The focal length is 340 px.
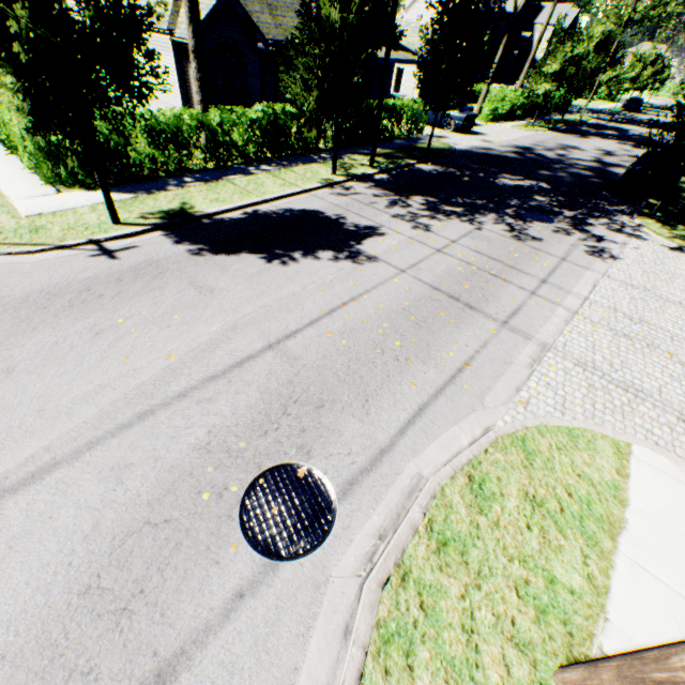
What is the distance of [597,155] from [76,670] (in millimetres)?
30985

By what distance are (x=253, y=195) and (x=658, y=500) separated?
38.8 ft

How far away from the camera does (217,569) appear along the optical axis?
3.57 meters

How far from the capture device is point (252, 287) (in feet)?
24.4

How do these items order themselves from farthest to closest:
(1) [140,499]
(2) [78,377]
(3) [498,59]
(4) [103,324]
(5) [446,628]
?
(3) [498,59]
(4) [103,324]
(2) [78,377]
(1) [140,499]
(5) [446,628]

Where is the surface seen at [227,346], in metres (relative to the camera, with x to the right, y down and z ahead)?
(-2.02, 0.07, 6.02)

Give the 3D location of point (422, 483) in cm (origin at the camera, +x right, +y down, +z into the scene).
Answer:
(106, 187, 454)

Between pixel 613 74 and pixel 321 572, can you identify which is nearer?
pixel 321 572

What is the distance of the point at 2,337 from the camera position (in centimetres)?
563

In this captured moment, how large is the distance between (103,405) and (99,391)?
302mm

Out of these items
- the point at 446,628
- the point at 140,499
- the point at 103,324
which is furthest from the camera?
the point at 103,324

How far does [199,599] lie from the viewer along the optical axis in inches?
133

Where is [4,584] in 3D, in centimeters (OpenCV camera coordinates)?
(-326, 234, 331)

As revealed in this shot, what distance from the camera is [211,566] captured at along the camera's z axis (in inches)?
141

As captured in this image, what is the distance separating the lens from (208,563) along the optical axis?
3.61 m

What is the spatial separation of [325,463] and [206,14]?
22731mm

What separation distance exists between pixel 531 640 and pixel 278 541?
2.69m

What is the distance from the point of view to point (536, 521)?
4.20 metres

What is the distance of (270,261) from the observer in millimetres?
8305

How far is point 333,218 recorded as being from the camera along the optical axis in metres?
10.6

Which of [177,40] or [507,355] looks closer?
[507,355]

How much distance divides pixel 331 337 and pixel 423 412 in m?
2.19

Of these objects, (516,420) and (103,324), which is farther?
(103,324)
